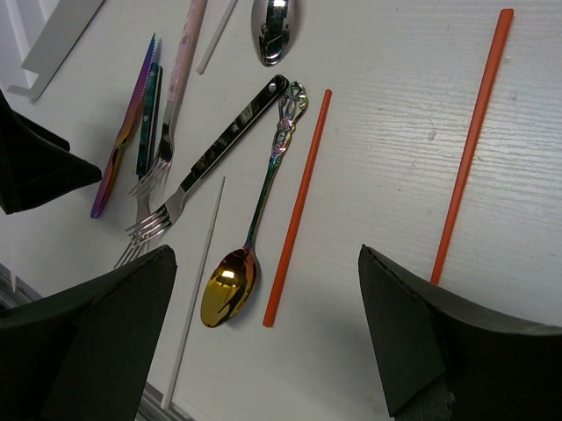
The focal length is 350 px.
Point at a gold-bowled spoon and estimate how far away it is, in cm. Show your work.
Pixel: (233, 280)
Edges: (214, 326), (305, 94)
Size in pixels = √((305 − 214)² + (326 − 94)²) = 249 px
Real size ≈ 19.3 cm
Depth = focal length × real size ÷ size in pixels = 350 × 19.3 ÷ 249 = 27.1 cm
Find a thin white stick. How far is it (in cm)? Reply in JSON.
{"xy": [167, 398], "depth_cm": 33.2}
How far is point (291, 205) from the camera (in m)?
0.27
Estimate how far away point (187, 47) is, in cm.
32.0
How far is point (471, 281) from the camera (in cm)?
20.3
